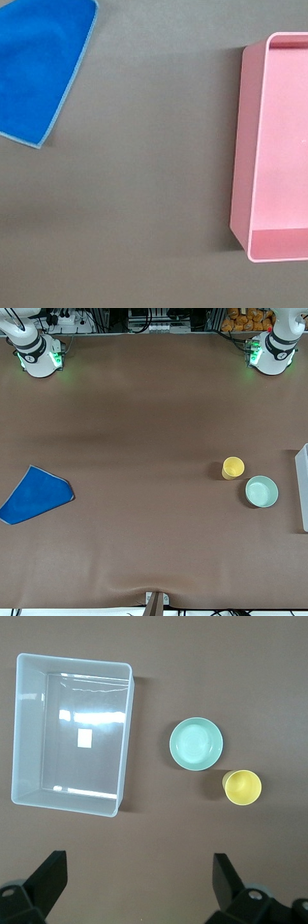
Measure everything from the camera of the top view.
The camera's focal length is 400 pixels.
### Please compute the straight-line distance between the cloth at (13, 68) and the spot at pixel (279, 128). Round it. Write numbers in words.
forty-two centimetres

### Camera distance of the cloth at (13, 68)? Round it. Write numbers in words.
fifty-eight centimetres

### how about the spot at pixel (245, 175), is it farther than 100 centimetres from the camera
no

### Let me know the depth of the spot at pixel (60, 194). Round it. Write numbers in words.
sixty-three centimetres

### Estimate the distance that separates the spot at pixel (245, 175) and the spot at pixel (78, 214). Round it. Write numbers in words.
twenty-seven centimetres

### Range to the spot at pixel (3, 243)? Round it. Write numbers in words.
sixty-three centimetres

